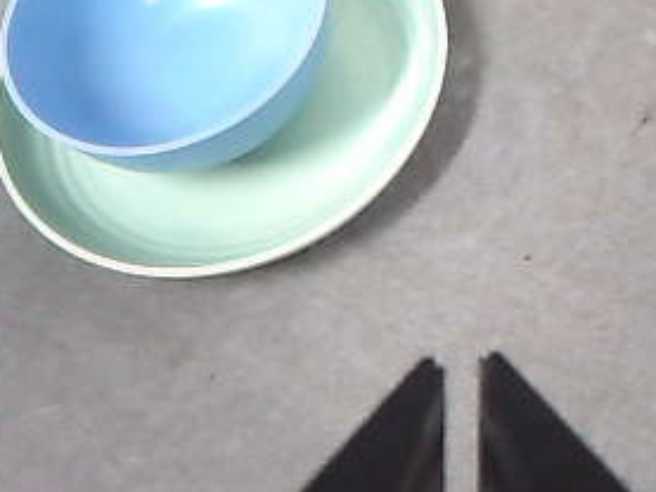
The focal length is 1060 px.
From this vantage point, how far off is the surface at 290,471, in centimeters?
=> around 40.7 centimeters
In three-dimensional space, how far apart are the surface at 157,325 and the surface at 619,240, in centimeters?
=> around 18.7 centimeters
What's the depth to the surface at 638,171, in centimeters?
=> around 42.0 centimeters
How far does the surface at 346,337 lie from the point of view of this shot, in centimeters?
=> around 42.2 centimeters
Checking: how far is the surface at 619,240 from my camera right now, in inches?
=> around 16.2 inches
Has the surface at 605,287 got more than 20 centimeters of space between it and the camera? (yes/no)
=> yes
